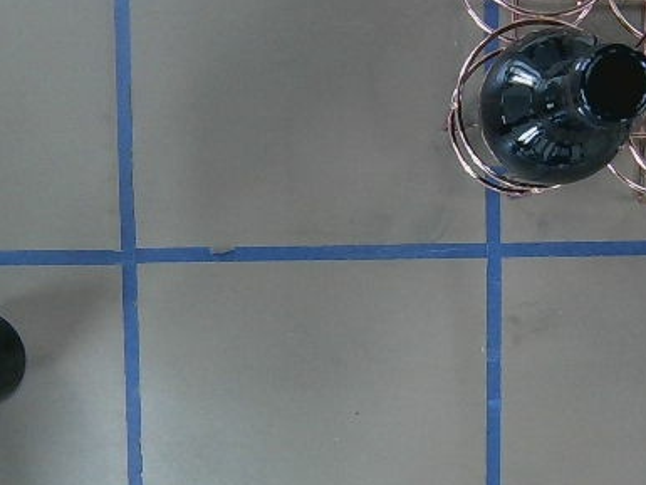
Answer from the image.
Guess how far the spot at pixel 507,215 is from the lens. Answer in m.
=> 0.514
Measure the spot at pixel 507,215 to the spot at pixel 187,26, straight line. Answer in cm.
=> 24.6
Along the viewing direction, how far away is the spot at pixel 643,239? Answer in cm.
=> 50.4
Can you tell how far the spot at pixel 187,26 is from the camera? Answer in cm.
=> 53.5
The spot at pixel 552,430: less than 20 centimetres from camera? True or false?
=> false
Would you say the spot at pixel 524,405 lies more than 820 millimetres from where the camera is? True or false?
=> false
